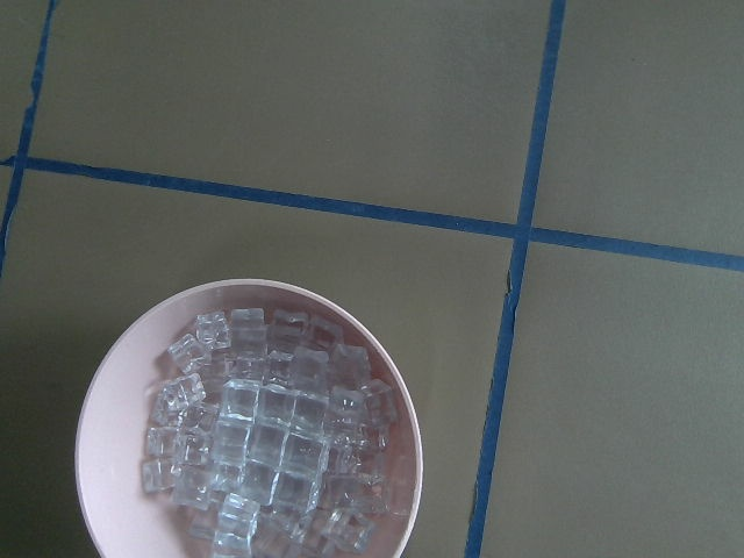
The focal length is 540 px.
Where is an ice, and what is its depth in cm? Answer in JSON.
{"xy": [213, 330], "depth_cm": 35.6}
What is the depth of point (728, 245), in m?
0.371
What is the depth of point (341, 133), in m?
0.409
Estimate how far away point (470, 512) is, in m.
0.380
